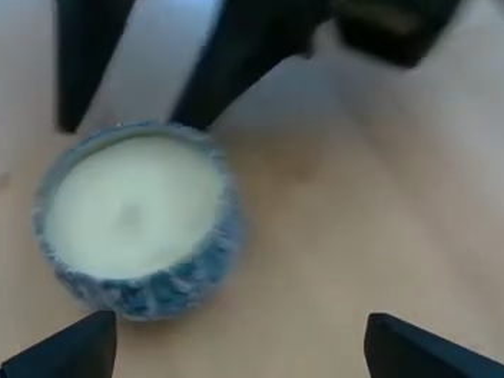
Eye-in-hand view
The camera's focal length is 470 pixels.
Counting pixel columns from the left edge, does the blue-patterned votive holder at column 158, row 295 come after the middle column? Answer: No
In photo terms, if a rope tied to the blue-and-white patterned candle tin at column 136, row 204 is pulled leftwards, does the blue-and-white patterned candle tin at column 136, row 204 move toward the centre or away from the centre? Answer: Away from the centre
